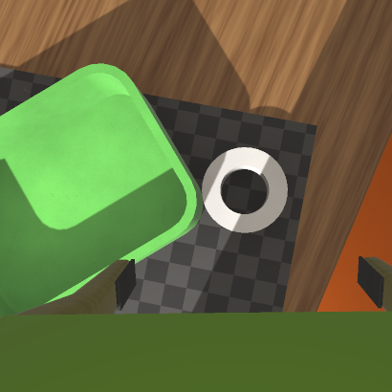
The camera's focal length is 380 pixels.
Q: Depth of the point at 282,152 from the viewer? (Unit: cm) Return JSON.
A: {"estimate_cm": 26.5}
Q: How far does the tray located at 53,197 sit from the point at 323,247? (Unit: cm) Return JSON.
A: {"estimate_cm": 19.4}
Q: i need the depth for the tray located at 53,197
(Unit: cm) Return JSON.
A: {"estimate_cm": 27.8}
Q: What's the range from the camera to the point at 294,164? (Unit: cm) Return JSON.
A: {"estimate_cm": 26.3}
Q: In the actual world, the point at 59,1 is how far from the point at 5,243? (Unit: cm) Return JSON.
A: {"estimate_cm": 18.0}
Q: What depth does the camera see the point at 322,277 at? (Unit: cm) Return JSON.
A: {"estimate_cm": 25.9}
